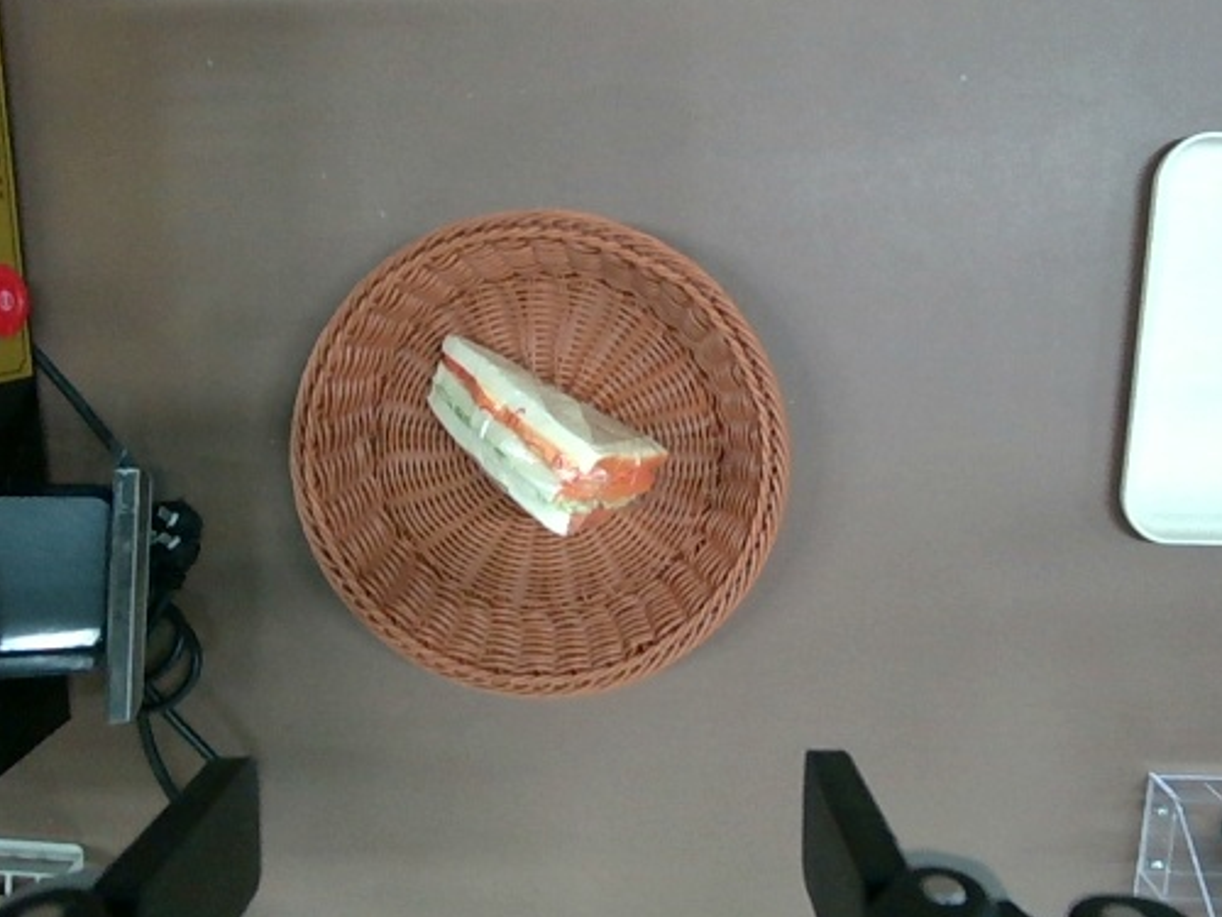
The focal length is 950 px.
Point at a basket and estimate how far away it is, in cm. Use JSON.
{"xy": [685, 568], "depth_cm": 59.7}
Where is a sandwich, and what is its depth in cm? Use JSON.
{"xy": [541, 436], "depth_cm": 50.6}
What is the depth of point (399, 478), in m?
0.598
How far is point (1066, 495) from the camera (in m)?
0.627
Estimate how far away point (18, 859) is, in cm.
62.4
